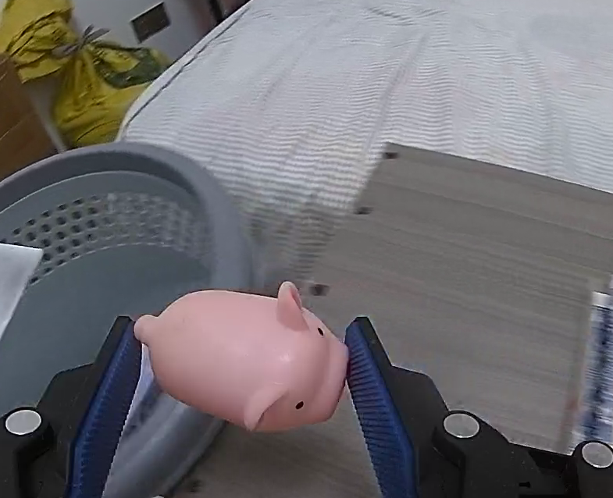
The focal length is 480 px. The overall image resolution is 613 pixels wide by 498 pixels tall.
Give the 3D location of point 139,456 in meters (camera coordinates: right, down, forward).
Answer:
(-0.061, 0.080, 0.163)

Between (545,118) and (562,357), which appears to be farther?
(545,118)

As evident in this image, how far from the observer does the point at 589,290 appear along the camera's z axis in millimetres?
211

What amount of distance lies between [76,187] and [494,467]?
33.0 cm

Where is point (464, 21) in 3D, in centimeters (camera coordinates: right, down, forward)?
(22.5, -30.4, 58.1)

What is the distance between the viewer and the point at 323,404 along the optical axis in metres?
0.10

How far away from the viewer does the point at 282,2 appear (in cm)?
70.6

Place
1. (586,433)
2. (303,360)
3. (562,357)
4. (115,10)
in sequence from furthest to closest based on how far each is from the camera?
(115,10)
(562,357)
(586,433)
(303,360)

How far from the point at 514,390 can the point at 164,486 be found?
151 millimetres

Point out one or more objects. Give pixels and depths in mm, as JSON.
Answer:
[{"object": "pink toy pig", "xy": [247, 361], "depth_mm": 101}, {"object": "white tube", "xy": [607, 368], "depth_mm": 171}]

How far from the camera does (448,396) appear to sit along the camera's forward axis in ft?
0.64

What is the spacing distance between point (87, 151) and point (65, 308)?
0.491ft

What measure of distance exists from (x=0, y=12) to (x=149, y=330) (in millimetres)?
1350

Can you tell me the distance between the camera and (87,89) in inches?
46.10

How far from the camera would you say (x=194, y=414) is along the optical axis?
17.6 cm

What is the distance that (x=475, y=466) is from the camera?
0.07 m

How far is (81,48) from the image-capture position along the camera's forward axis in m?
1.11

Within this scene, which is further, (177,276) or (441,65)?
(441,65)
